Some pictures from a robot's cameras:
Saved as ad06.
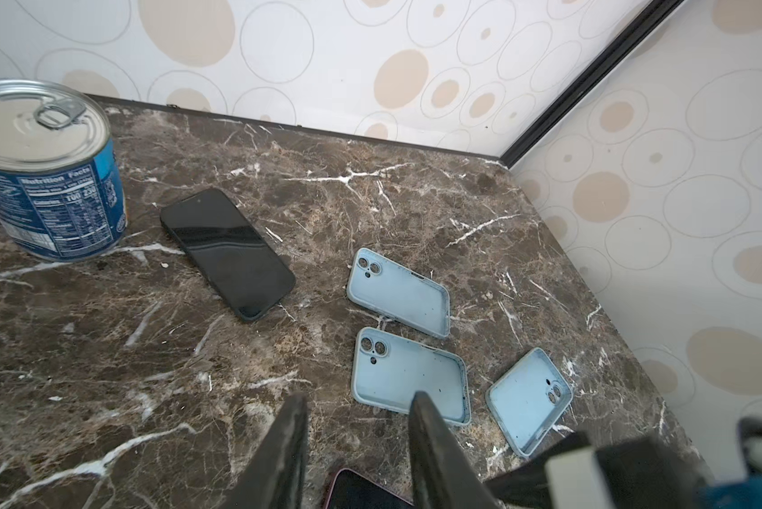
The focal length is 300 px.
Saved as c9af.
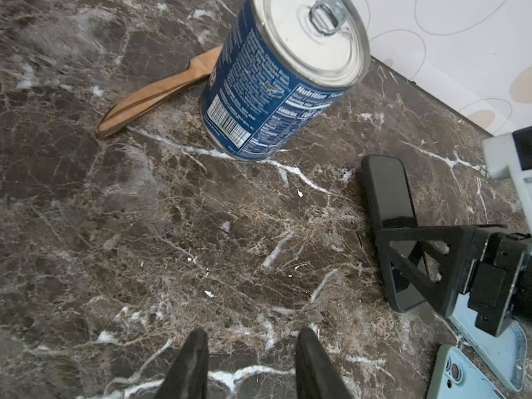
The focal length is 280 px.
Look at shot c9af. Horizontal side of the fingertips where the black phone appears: right
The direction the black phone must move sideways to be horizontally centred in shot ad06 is right.
